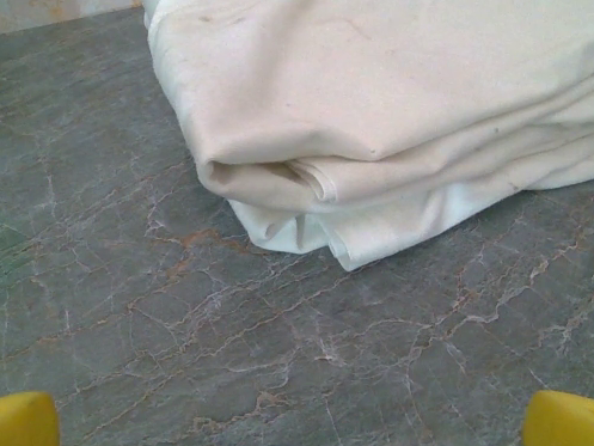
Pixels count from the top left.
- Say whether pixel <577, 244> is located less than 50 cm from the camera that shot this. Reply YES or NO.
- YES
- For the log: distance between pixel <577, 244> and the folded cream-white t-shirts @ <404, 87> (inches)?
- The folded cream-white t-shirts @ <404, 87> lies at a distance from pixel <577, 244> of about 3.9 in.
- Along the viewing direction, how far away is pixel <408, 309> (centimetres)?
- Pixel <408, 309> sits 18.2 cm from the camera.
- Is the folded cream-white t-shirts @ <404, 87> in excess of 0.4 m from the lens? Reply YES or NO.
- NO
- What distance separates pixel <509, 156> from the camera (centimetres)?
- Pixel <509, 156> is at a depth of 20.0 cm.
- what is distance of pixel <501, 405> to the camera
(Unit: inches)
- The range from the camera to pixel <501, 405> is 6.1 in.
